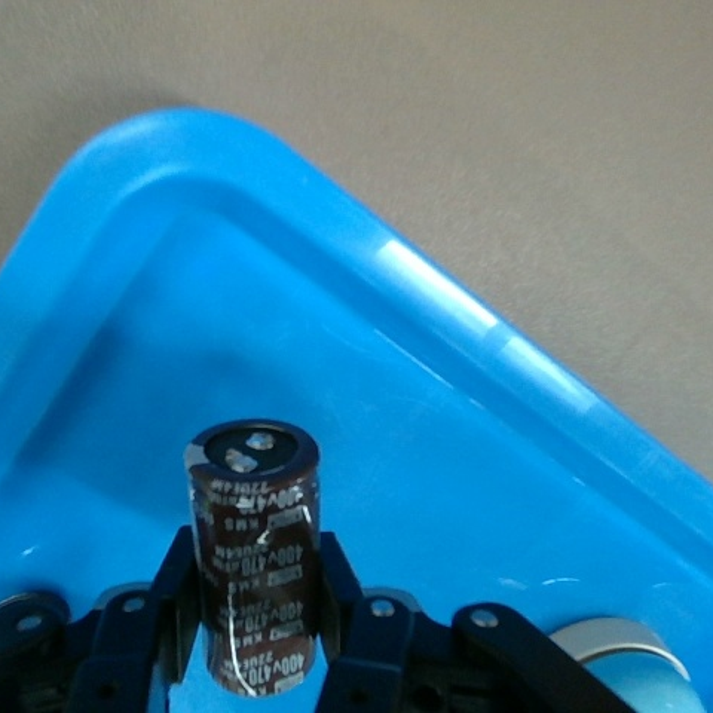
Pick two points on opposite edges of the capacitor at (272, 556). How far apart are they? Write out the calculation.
Actual size ≈ 2.7 cm
Edges: (196, 558), (318, 556)
Size in pixels = sqrt((318 - 196)^2 + (558 - 556)^2) = 122 px
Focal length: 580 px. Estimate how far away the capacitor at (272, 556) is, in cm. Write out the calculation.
Distance from the camera = focal length * actual size / size in pixels = 580 * 2.7 / 122 = 12.8 cm
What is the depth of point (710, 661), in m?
0.228
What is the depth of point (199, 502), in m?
0.120
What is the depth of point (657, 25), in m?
0.152
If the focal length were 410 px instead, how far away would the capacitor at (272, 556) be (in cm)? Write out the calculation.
Distance from the camera = focal length * actual size / size in pixels = 410 * 2.7 / 122 = 9.1 cm
